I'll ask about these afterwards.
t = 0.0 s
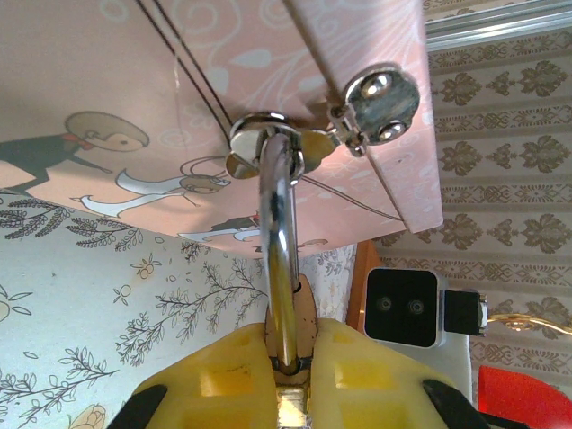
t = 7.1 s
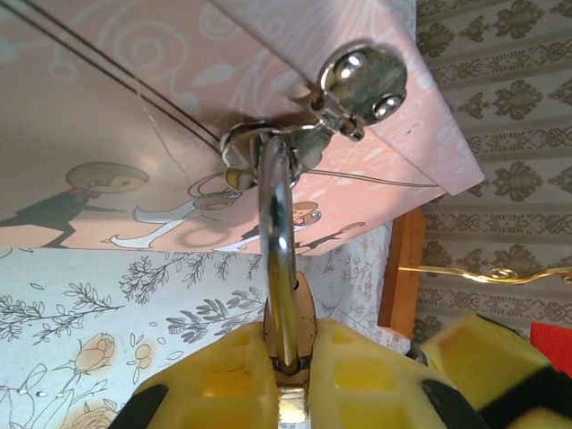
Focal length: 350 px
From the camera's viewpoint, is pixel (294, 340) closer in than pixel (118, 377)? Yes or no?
Yes.
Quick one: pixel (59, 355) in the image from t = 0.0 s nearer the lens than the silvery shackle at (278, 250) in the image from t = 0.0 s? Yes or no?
No.
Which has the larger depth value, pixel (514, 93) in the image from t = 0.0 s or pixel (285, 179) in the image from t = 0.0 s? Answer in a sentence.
Pixel (514, 93) in the image from t = 0.0 s is the farther one.
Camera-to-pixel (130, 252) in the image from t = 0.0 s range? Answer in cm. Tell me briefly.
Looks like 16.6 cm.
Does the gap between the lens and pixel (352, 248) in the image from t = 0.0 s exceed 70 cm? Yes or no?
No.
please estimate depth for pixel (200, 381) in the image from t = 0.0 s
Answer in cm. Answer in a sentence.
I'd say 6.7 cm.
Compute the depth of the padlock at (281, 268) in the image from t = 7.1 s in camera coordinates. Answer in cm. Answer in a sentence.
It's roughly 6.8 cm from the lens.
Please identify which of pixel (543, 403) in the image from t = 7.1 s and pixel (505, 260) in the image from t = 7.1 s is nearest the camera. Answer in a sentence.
Pretty sure it's pixel (543, 403) in the image from t = 7.1 s.
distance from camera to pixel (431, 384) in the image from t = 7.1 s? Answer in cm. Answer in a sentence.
It's roughly 6.2 cm from the lens.
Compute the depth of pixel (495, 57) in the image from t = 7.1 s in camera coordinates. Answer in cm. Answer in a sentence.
The depth is 61.4 cm.
